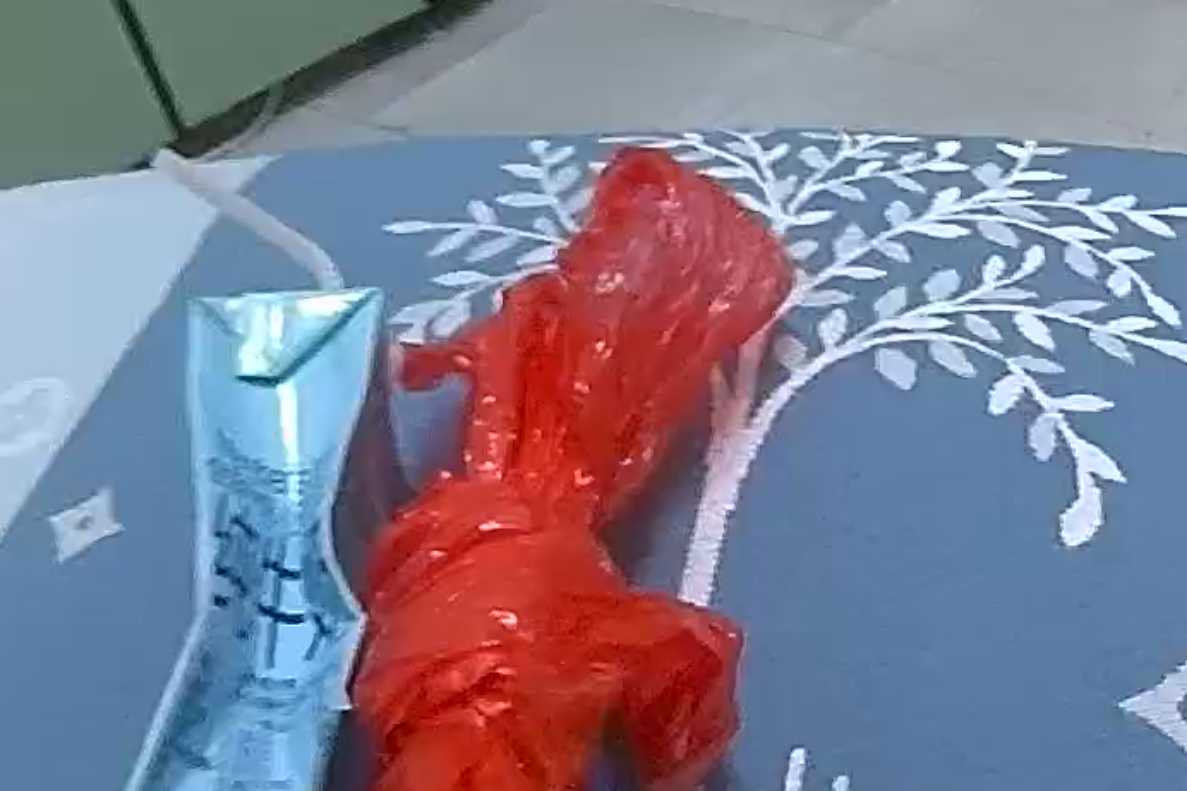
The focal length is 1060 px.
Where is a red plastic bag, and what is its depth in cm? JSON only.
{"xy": [508, 637], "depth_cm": 12.7}
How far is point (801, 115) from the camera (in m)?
1.27
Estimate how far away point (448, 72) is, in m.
1.59
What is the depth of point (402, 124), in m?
1.50
